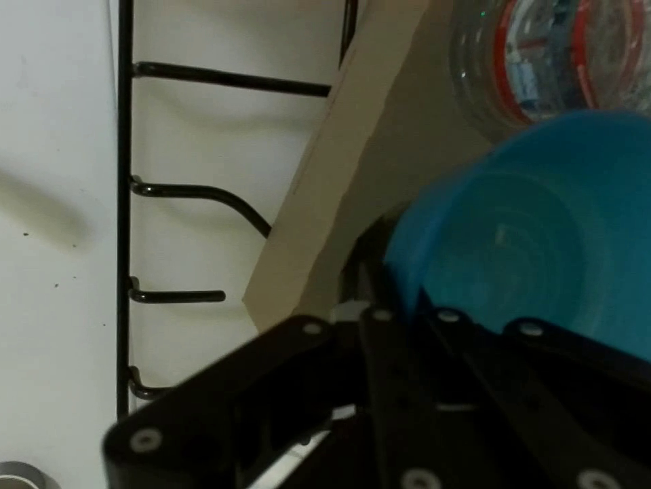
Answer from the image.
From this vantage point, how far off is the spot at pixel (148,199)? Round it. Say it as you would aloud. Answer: twenty-nine centimetres
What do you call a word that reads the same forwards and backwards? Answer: A palindrome
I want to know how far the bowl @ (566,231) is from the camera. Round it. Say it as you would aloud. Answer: twenty-one centimetres
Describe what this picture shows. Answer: A black gripper is at a blue, round, open container, with a clear red-banded container, a brown cardboard-like piece and a black wire rack nearby on a white surface.
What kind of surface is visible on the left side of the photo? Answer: It is a plain white surface with a few small dark specks.
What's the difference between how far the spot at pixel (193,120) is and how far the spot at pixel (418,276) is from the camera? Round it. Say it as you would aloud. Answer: fifteen centimetres
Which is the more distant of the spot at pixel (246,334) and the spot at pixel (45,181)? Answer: the spot at pixel (246,334)
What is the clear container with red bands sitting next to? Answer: A blue, round, open container
